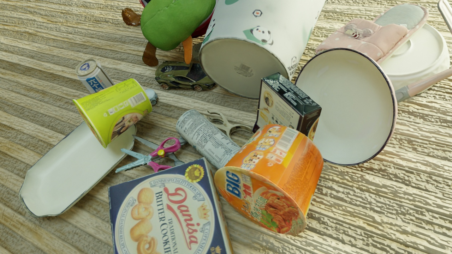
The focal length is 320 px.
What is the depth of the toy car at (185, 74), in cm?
75.7
